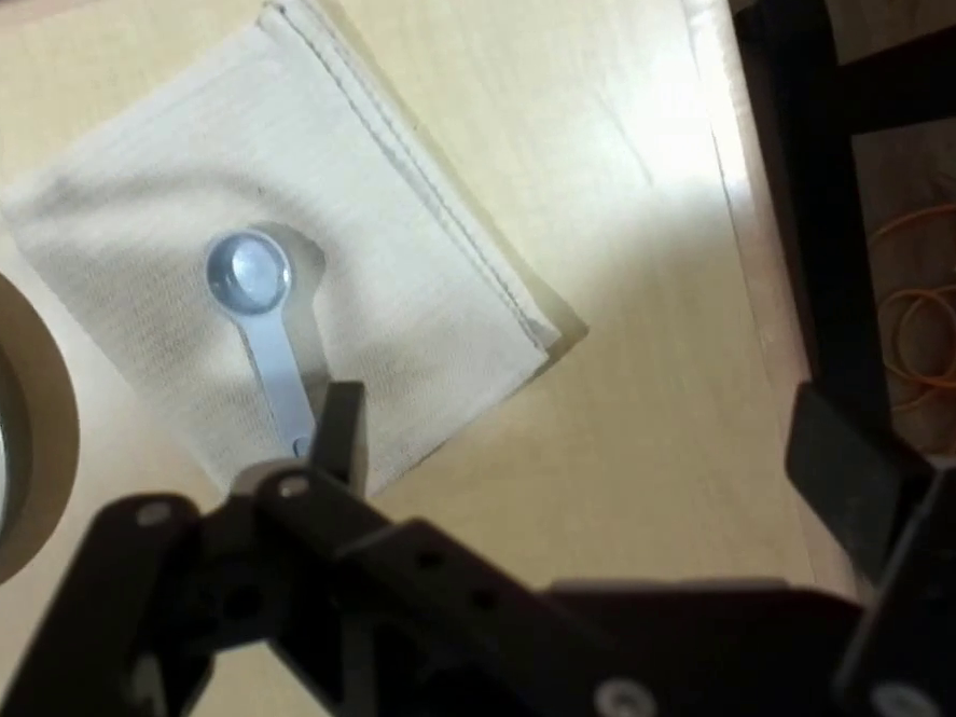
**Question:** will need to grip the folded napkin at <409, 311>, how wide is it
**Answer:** Side to side, the width of the folded napkin at <409, 311> is about 0.191 m.

